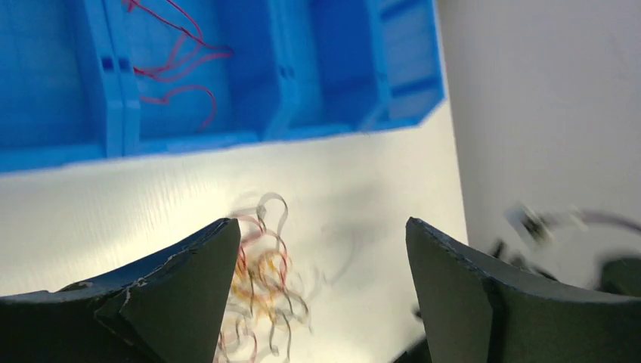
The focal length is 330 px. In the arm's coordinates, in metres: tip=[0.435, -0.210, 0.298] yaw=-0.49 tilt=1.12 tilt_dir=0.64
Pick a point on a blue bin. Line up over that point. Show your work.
Blue bin: pixel (60, 98)
Spot straight below the gripper: (158, 215)
Offset right in the image ≈ -0.091 m
Offset up in the image ≈ 0.110 m
Image right, in the arm's axes = (cos(yaw), sin(yaw)) = (cos(-0.49), sin(-0.49)) = (0.882, -0.471)
Image up, in the arm's axes = (-sin(yaw), cos(yaw)) = (0.471, 0.882)
Move = offset right × image right + offset up × image up = -0.091 × (0.882, -0.471) + 0.110 × (0.471, 0.882) = (-0.028, 0.140) m
Target = tip + move = (0.435, -0.210) + (-0.028, 0.140) = (0.407, -0.070) m
Distance to move = √((-0.028)² + 0.140²) = 0.143 m
Already lined up (within 0.02 m)? 0.143 ≥ 0.02, so no
